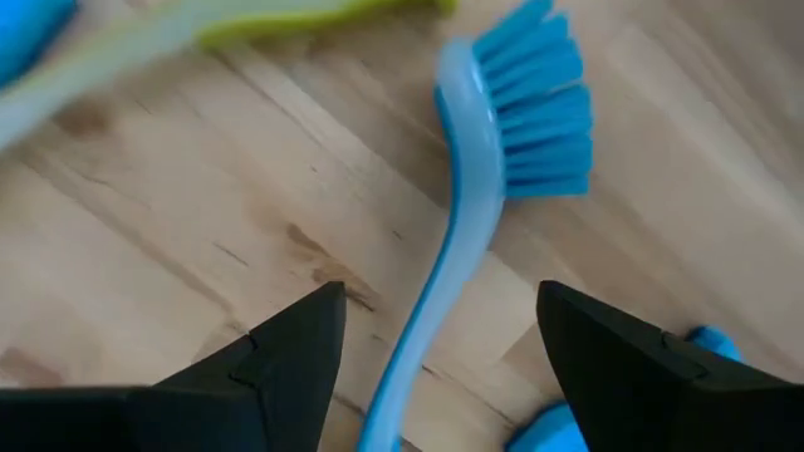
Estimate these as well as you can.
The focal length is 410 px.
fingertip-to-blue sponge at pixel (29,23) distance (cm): 18
